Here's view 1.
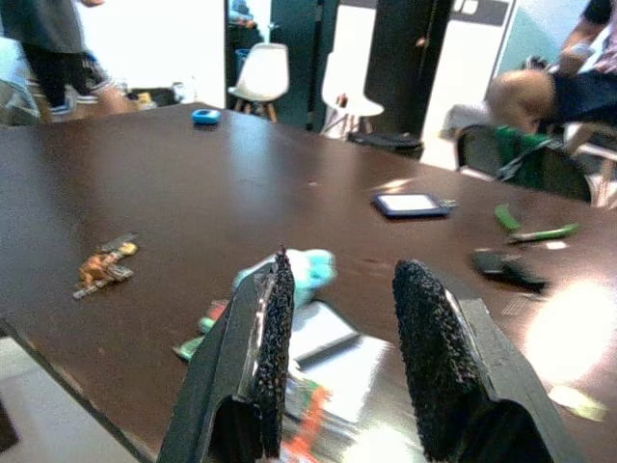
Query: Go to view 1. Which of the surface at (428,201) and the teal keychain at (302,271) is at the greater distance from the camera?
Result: surface at (428,201)
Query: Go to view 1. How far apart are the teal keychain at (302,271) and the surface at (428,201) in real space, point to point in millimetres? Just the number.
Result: 350
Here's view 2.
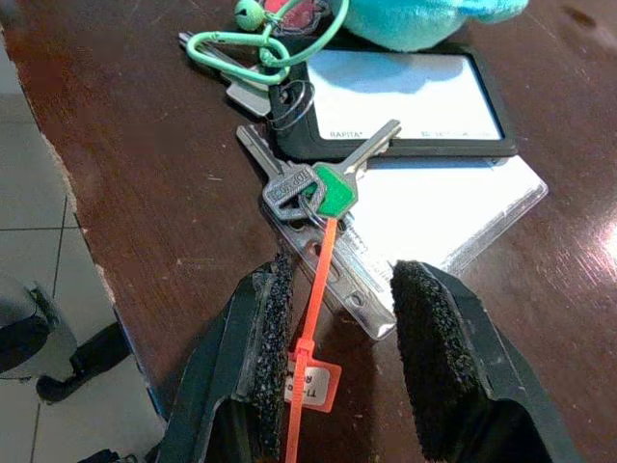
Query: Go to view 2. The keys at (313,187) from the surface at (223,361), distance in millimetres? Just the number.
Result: 75
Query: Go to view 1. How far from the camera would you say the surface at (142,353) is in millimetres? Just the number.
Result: 296
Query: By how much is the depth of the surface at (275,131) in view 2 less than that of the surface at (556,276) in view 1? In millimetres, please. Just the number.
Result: 290
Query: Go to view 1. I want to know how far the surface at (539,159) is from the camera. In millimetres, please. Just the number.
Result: 901
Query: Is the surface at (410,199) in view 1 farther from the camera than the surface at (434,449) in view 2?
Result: Yes
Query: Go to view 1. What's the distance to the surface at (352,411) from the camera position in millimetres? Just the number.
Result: 253
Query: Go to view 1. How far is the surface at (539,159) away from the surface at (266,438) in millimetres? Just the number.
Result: 1009
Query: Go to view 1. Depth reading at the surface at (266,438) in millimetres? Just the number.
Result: 73
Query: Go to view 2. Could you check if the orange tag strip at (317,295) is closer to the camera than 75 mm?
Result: No
